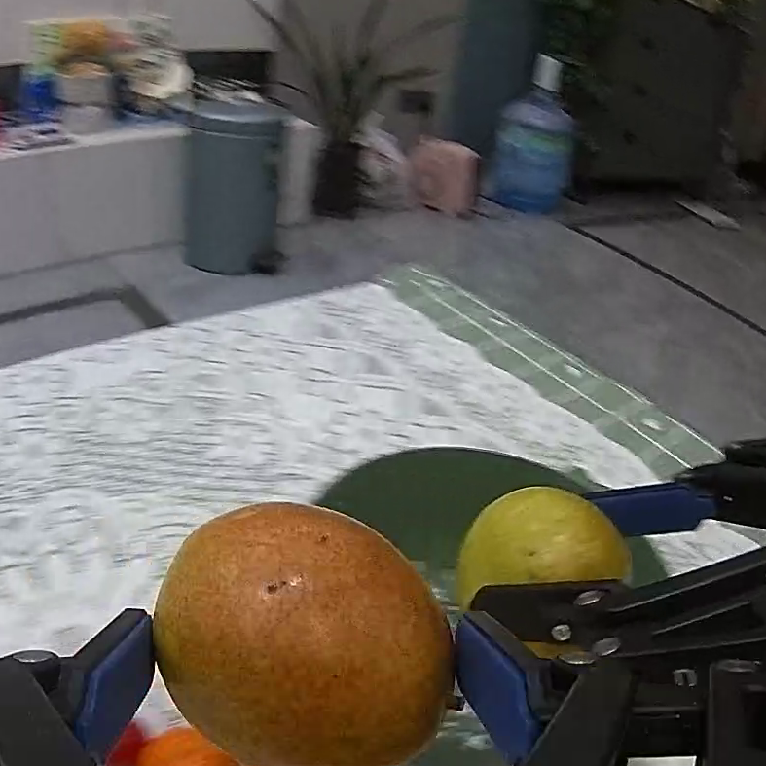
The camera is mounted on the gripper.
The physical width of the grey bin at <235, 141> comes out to 0.225 meters.
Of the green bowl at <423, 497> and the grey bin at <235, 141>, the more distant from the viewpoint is the grey bin.
